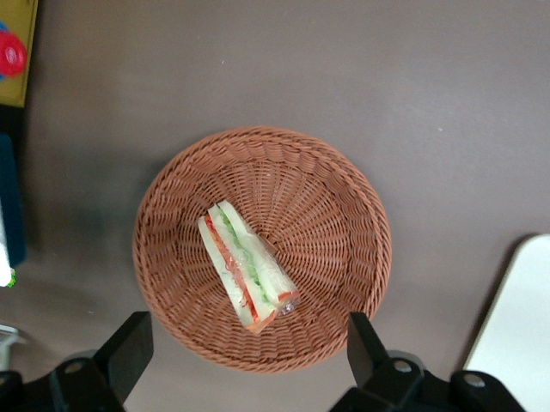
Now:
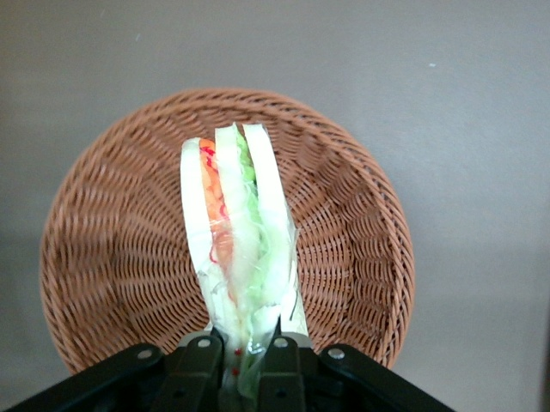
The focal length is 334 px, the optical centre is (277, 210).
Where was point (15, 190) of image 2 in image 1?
[111, 161]
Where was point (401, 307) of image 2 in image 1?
[374, 299]
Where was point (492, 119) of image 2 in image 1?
[474, 178]
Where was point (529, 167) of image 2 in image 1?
[490, 217]
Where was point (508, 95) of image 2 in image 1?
[489, 163]
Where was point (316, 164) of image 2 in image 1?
[339, 190]
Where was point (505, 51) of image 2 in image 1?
[496, 130]
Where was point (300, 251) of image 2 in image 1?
[314, 246]
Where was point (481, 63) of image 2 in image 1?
[477, 135]
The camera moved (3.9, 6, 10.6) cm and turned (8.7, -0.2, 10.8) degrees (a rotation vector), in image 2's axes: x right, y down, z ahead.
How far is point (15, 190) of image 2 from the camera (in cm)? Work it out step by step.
Same point in image 1: (111, 161)
Lens distortion: small
Without the rotation = (111, 161) rotated by (-8.7, 0.2, -10.8) degrees = (112, 243)
Disparity in x = 112 - 15 = 97 px
Pixels from centre = 112 - 277 = -165 px
Depth = (focal length * move right - pixels from centre * move ahead) / disparity = (334 * 3.9 - (-165) * 10.6) / 97 = (1302.6 - (-1749)) / 97 = 3051.6 / 97 = 31.5 cm
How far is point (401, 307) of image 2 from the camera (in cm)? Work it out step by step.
Same point in image 1: (374, 299)
Lens distortion: small
Without the rotation = (374, 299) rotated by (-8.7, 0.2, -10.8) degrees = (401, 334)
Disparity in y = 334 - 307 = 27 px
Pixels from centre = 334 - 210 = 124 px
Depth = (focal length * move down - pixels from centre * move ahead) / disparity = (334 * 6 - 124 * 10.6) / 27 = (2004 - 1314.4) / 27 = 689.6 / 27 = 25.5 cm
